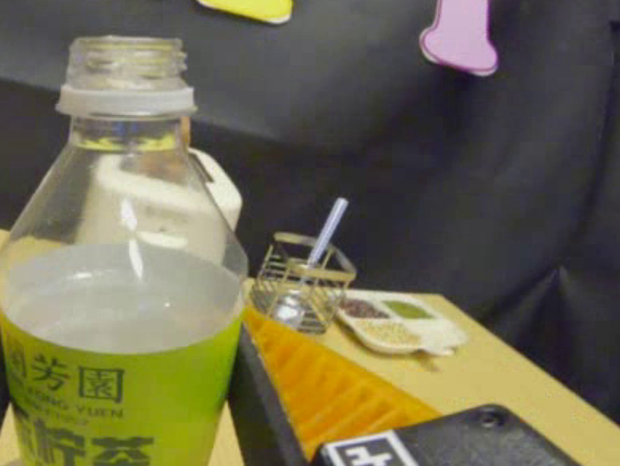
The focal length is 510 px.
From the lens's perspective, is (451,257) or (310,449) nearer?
(310,449)

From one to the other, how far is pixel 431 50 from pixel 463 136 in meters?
0.166

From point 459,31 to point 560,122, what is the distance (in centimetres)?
30.4

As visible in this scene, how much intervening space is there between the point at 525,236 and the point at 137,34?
787 millimetres

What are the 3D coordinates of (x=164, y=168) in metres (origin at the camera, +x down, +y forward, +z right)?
(-0.017, 0.112, -0.033)

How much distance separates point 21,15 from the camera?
500mm

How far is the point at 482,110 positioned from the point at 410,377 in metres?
0.515

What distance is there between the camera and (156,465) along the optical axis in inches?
4.74

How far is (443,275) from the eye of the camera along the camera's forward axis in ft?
2.915

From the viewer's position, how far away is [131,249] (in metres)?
0.105

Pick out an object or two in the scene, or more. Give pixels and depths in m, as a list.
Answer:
- green label [121, 359]: 0.102 m

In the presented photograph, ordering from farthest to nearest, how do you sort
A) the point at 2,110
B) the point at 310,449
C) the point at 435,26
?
the point at 435,26
the point at 2,110
the point at 310,449

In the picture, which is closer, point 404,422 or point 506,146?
point 404,422

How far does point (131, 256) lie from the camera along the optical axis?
10.4 centimetres

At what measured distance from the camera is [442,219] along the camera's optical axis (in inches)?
33.24

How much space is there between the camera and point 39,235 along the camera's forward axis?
0.103 meters

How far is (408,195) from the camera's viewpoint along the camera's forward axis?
80.4 centimetres

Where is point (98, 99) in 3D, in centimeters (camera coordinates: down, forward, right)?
(-3.2, 9.9, -4.5)
